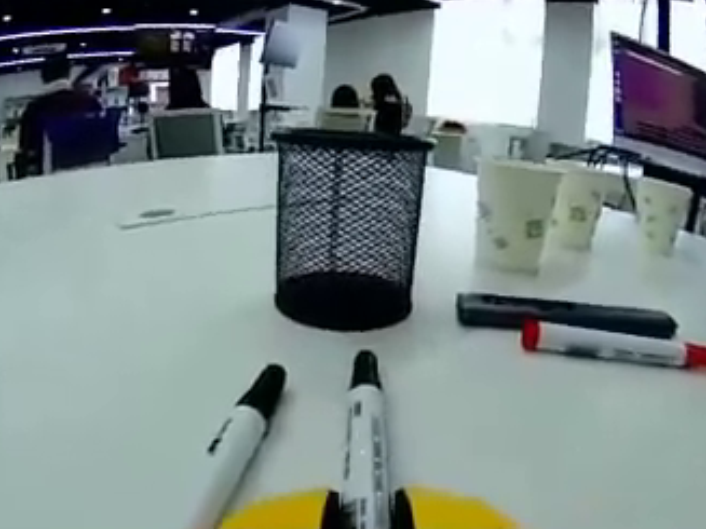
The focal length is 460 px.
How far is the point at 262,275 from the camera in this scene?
309mm

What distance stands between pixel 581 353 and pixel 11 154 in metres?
3.319

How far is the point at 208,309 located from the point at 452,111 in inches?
218.40

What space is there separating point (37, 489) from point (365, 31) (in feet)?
21.576

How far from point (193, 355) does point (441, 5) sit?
611.5 centimetres

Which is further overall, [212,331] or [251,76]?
[251,76]

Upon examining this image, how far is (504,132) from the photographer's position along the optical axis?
4.526 m

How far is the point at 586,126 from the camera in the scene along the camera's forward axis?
415.8 cm

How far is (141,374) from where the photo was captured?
18.3cm

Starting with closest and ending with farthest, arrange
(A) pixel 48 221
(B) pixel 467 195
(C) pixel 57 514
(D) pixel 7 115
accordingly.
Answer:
(C) pixel 57 514 < (A) pixel 48 221 < (B) pixel 467 195 < (D) pixel 7 115

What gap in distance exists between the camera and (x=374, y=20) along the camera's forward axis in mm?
5646

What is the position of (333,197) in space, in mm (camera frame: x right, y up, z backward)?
(-9, 32, -216)

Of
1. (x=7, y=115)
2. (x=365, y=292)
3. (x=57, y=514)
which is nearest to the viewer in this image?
(x=57, y=514)

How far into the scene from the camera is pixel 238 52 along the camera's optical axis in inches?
224.77

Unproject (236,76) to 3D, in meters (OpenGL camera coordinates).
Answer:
(-1.588, 2.584, -5.750)

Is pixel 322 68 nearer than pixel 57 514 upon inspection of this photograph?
No

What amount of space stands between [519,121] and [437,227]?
485.5cm

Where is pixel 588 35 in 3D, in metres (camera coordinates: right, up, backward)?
(2.468, 2.464, -3.940)

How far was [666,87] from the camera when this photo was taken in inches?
29.91

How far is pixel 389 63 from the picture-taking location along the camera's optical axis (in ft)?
18.456

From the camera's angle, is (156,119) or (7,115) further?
(7,115)

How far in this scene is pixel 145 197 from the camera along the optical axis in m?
0.557

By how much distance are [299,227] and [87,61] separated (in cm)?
680.7
